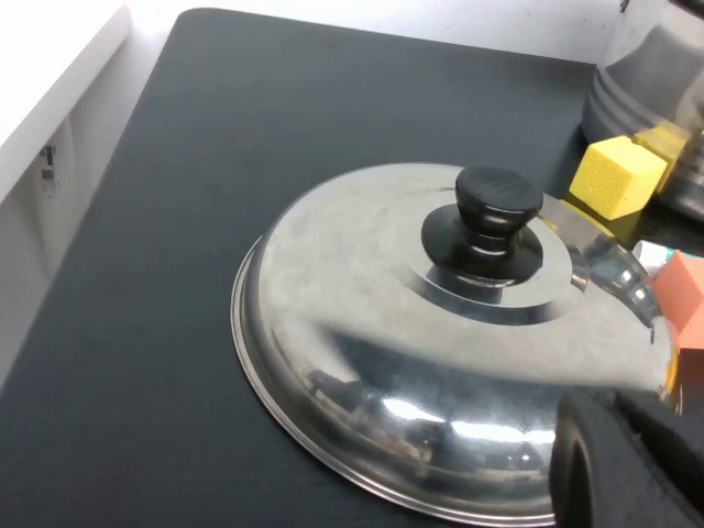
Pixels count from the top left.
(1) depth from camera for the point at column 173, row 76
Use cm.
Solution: around 48.1 centimeters
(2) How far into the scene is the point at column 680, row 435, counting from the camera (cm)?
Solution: around 9.4 centimeters
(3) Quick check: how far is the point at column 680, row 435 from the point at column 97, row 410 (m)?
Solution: around 0.219 meters
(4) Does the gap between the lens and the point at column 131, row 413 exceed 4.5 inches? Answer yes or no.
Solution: yes
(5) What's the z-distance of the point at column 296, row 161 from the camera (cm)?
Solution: around 41.9 centimeters
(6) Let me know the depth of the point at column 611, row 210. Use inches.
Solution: around 16.3 inches
